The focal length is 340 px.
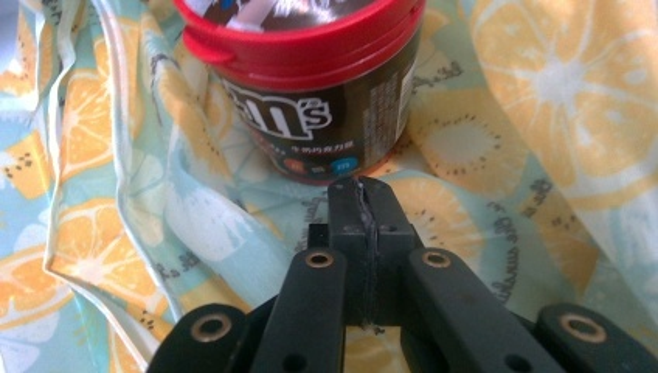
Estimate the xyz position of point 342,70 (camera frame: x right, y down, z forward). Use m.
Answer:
(0.003, -0.027, 0.079)

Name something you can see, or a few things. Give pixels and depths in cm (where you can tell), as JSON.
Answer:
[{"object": "jar", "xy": [311, 86], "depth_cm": 8.1}, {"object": "cloth", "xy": [503, 140]}]

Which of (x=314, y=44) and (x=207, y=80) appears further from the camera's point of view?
(x=207, y=80)

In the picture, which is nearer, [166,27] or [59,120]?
[59,120]

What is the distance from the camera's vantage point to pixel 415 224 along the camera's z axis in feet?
0.350

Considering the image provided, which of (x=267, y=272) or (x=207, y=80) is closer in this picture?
(x=267, y=272)

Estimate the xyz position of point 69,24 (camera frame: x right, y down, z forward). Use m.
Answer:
(-0.106, -0.066, 0.137)

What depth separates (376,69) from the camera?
0.083 metres

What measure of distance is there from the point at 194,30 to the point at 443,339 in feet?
0.267

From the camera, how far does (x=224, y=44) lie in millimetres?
74

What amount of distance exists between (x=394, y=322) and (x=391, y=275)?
0.42 inches

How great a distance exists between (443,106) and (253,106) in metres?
0.069

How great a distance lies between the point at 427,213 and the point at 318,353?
70mm

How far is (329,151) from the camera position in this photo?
4.32 inches

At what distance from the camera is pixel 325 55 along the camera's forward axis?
7.4 cm

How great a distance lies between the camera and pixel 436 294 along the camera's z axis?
0.189 ft

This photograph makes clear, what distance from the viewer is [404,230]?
0.244 feet

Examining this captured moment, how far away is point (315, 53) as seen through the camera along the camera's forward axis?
0.238 ft
